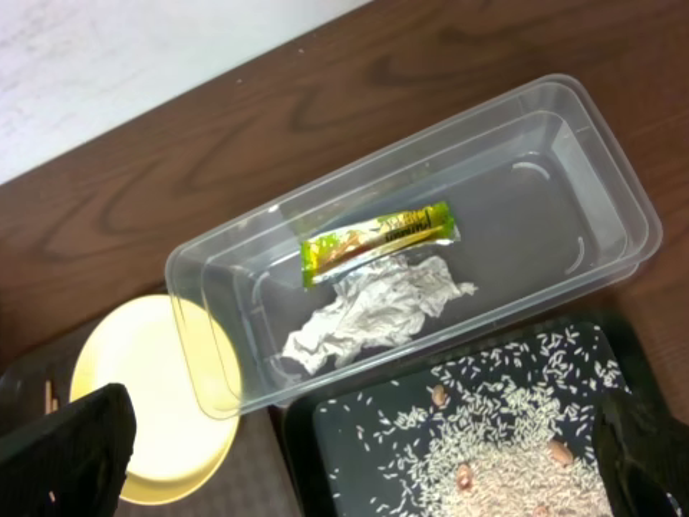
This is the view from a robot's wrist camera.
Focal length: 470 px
From the look of it, the black tray at (369,385) is 15.5 inches from the camera.
The side-to-side move that centers the gripper on the yellow-green foil wrapper at (356,243) is 0.1 inches to the left.
In the left-right direction, the black tray at (369,385) is displaced from the claw by 0.3 inches to the right.
The along-axis distance from the fingertips to the yellow-green foil wrapper at (356,243) works out to 11.5 inches.
